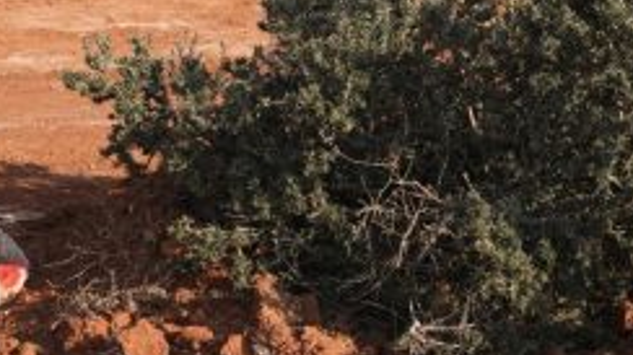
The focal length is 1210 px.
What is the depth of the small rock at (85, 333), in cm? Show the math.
Edges: (59, 336), (111, 328)
True size: about 18.9 cm
Size in pixels = sqrt((111 - 59)^2 + (336 - 328)^2) = 53 px
Depth = focal length * true size / size in pixels = 1210 * 18.9 / 53 = 431.5 cm
